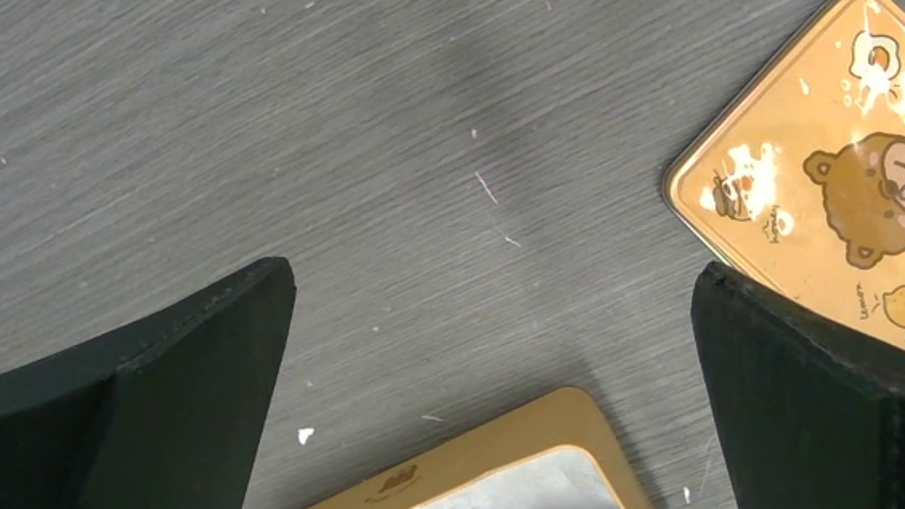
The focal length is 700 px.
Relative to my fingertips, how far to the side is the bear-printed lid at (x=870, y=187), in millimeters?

right by 152 millimeters

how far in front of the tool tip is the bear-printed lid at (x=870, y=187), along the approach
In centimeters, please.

9.7 centimeters

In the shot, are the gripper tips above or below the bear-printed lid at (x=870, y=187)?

below

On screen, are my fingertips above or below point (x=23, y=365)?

above

